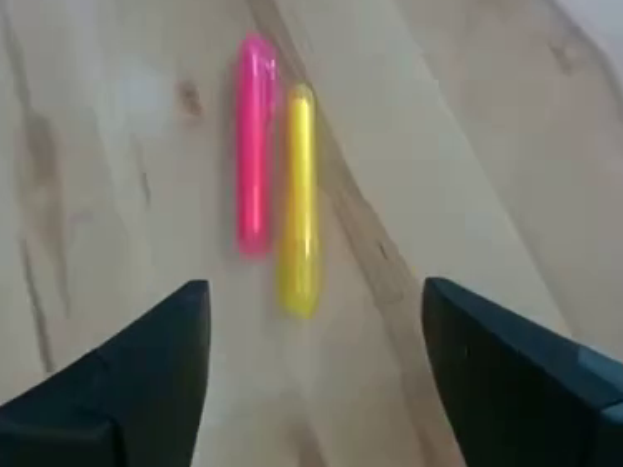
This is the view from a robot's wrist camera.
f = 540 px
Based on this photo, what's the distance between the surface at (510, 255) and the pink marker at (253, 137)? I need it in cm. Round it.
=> 10 cm
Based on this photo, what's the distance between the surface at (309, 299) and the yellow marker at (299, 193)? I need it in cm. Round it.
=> 4 cm
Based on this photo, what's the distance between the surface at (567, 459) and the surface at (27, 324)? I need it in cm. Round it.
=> 19 cm
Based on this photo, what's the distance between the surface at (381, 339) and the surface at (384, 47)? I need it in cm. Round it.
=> 11 cm
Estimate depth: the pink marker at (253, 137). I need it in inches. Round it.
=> 8 in
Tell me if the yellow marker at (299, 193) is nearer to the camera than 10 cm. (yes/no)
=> No
